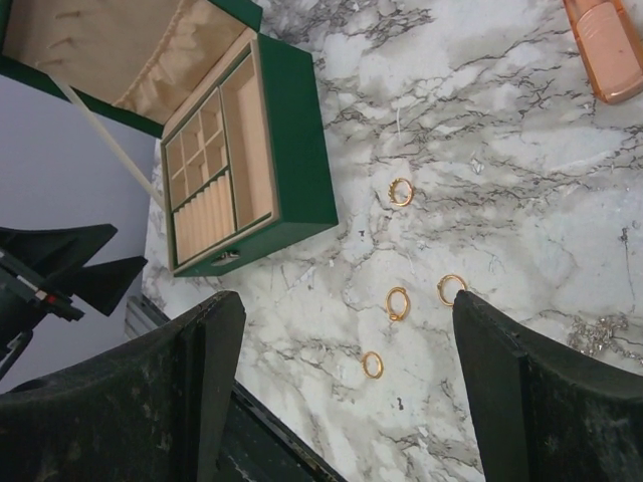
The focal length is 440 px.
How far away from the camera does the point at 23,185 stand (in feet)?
2.296

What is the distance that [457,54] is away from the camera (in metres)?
0.292

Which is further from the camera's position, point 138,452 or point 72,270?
point 72,270

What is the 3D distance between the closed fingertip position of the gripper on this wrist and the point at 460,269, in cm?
16.2

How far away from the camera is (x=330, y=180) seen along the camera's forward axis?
39.0 centimetres

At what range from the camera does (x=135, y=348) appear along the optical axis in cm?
9.7

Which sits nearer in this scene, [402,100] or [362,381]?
[402,100]

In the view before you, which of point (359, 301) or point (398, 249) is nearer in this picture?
point (398, 249)

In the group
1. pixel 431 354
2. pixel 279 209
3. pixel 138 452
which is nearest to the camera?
pixel 138 452

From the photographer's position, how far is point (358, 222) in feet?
1.197

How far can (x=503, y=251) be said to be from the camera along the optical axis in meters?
0.262

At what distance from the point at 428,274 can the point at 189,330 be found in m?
0.227

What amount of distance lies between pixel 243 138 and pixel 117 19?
16.1 cm

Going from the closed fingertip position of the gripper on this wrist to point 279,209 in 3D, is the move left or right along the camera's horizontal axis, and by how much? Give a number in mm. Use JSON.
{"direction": "left", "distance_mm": 41}

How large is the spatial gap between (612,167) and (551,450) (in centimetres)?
20.1

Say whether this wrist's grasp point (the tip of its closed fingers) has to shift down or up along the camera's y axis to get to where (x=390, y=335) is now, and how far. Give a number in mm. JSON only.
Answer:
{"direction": "down", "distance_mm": 54}

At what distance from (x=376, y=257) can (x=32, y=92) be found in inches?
24.54

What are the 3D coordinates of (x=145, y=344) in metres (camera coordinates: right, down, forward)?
(-0.038, 0.023, 0.099)

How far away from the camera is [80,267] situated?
454 millimetres

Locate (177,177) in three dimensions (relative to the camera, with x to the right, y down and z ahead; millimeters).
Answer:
(-165, -73, 520)

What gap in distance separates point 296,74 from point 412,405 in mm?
299

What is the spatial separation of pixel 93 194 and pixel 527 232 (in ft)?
2.352

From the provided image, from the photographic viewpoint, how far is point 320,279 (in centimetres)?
40.2

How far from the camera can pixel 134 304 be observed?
81.1cm

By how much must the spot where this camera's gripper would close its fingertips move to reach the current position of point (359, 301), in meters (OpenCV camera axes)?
(0.023, 0.031, 0.213)

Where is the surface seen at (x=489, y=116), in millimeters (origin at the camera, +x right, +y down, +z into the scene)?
(108, -80, 272)

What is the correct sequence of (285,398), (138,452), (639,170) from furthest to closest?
(285,398) > (639,170) > (138,452)
